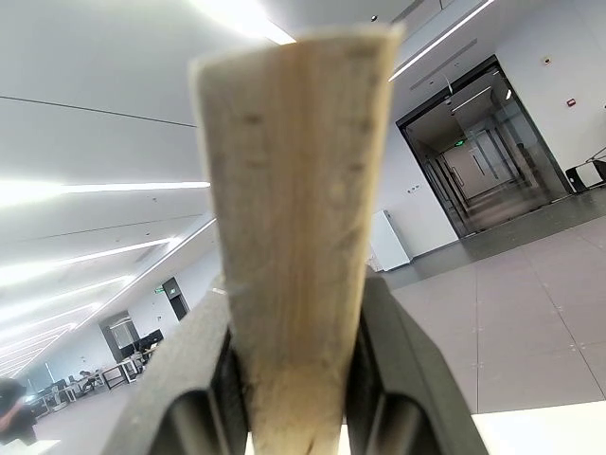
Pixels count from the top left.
Give me the depth of the raised leg at (293, 237). I need it in inches. Format: JSON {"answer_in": 2.0}
Is the gap between the camera and pixel (347, 91) smaller than 1.3 inches? Format: JSON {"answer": false}
Work out how far pixel (292, 277) is from the camera's viewpoint. I need it in inches. Format: JSON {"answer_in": 2.1}
Please determine how far apart pixel (223, 326) and the raised leg at (293, 237) are. I need it in inches. Format: JSON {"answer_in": 1.1}
